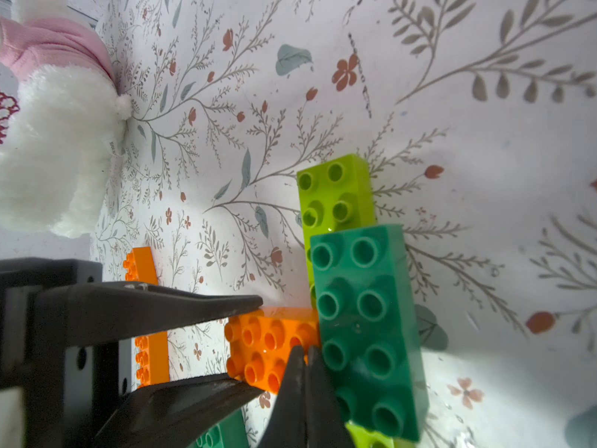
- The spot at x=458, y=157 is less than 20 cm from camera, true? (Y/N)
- Y
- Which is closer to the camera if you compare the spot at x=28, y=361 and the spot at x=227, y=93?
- The spot at x=28, y=361.
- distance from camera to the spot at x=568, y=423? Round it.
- 8 cm from the camera.
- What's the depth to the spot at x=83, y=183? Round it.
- About 35 cm from the camera.
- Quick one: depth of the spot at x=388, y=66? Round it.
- The depth is 12 cm.
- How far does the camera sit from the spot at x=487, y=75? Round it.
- Its depth is about 9 cm.
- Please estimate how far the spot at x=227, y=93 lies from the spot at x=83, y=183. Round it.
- Best guess: 28 cm.
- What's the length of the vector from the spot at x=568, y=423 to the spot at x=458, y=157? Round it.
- Around 9 cm, point to point.
